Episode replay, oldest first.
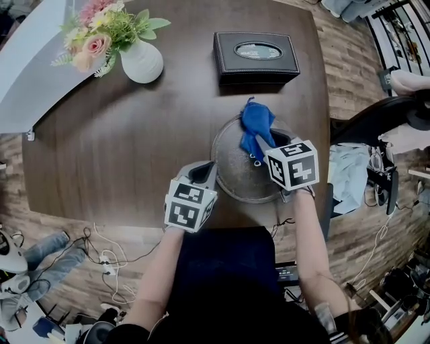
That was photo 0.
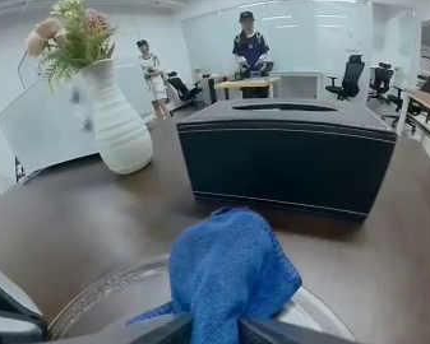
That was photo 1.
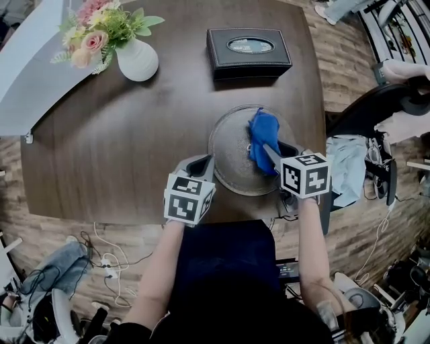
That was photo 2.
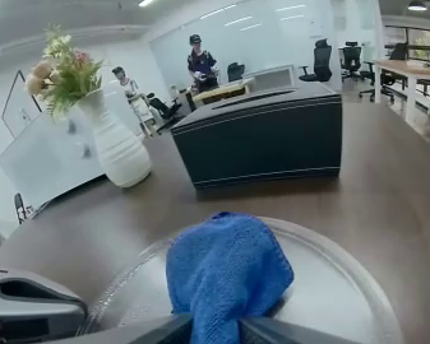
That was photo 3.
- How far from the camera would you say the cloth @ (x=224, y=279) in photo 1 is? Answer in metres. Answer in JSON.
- {"estimate_m": 0.092}
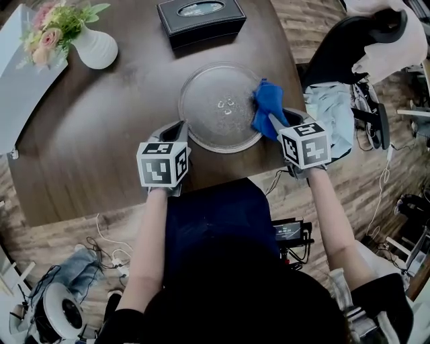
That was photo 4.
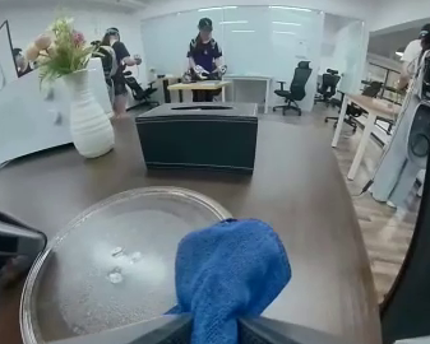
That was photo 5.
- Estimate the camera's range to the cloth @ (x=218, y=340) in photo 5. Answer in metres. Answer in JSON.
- {"estimate_m": 0.075}
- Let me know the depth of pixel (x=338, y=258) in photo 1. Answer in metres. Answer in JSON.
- {"estimate_m": 0.138}
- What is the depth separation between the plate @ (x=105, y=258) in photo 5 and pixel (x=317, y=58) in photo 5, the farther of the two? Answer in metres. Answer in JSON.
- {"estimate_m": 3.920}
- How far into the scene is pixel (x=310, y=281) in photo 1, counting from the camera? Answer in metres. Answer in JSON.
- {"estimate_m": 0.125}
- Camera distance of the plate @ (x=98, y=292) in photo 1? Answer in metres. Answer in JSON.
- {"estimate_m": 0.135}
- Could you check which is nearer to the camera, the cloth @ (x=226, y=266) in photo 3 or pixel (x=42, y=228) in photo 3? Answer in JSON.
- {"estimate": "cloth @ (x=226, y=266) in photo 3"}
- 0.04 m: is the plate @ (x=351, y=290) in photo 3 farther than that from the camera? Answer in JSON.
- {"estimate": true}
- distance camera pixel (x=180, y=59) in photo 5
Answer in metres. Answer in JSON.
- {"estimate_m": 4.564}
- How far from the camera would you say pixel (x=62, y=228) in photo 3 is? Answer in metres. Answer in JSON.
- {"estimate_m": 0.364}
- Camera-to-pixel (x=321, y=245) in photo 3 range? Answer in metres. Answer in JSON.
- {"estimate_m": 0.130}
